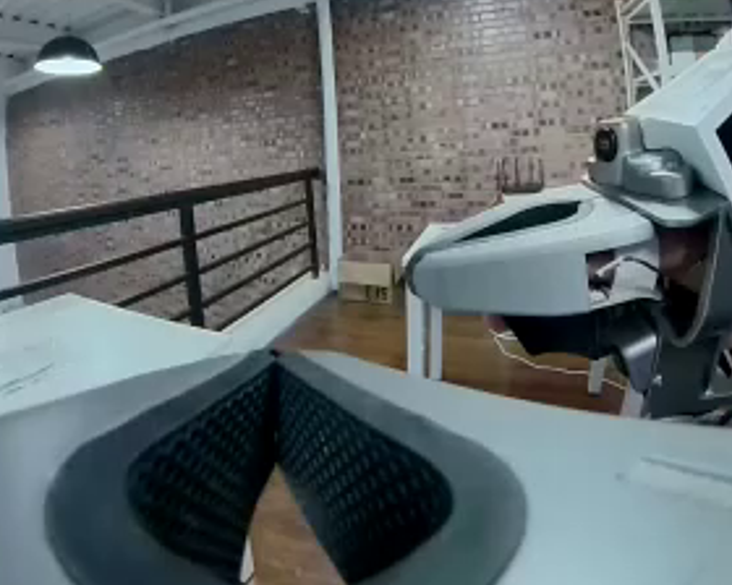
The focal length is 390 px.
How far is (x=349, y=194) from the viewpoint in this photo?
3.209 m

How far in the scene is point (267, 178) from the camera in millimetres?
2453

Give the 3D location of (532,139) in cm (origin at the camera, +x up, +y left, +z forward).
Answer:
(103.0, -124.2, 271.3)

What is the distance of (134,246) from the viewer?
413.0cm

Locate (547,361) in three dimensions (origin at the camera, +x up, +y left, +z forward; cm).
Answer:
(-40.8, -99.3, 225.5)

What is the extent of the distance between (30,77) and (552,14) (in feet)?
21.435

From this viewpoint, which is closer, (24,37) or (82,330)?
(82,330)

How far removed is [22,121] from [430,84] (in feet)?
19.540

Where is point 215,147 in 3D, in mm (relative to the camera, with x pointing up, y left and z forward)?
(1354, 1428, 3420)

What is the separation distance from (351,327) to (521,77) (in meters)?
2.157

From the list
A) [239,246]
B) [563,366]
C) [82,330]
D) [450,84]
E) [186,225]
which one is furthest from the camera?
[239,246]

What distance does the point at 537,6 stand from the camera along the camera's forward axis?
234.4cm

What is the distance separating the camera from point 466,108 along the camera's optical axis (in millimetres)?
2740

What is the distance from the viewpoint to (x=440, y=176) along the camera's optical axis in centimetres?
296.8

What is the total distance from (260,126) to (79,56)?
167.1 centimetres

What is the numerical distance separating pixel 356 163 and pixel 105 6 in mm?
3520

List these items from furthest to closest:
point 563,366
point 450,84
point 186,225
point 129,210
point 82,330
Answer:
point 450,84
point 563,366
point 186,225
point 129,210
point 82,330

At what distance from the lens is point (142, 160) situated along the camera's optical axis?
3727 mm

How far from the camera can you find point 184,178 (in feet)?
11.955

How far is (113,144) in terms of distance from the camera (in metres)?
3.783

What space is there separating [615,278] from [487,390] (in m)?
2.079

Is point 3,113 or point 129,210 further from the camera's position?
point 3,113

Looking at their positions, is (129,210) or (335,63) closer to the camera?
(129,210)
